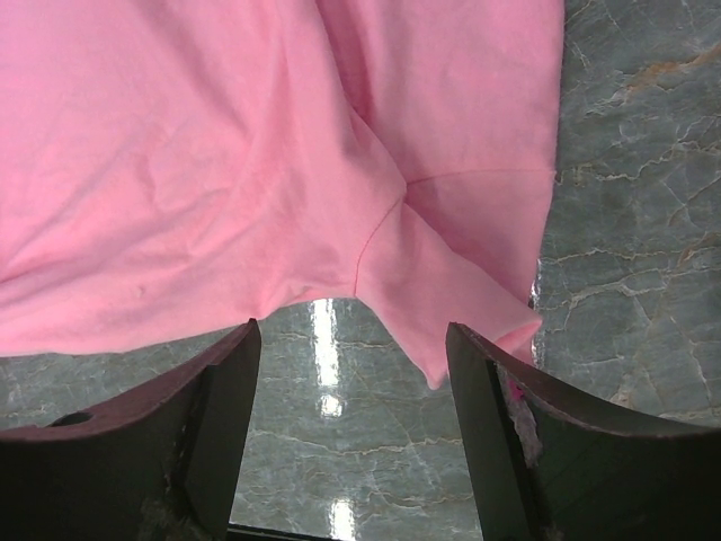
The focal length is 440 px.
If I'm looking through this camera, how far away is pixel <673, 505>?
It's about 48 mm away.
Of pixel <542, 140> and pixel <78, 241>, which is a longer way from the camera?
Pixel <78, 241>.
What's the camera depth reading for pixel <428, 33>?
Roughly 227 mm.
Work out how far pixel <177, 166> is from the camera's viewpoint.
Close to 274 mm.
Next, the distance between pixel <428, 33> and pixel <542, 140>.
About 81 mm, straight-line.
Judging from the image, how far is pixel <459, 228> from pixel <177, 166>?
About 177 mm apart.
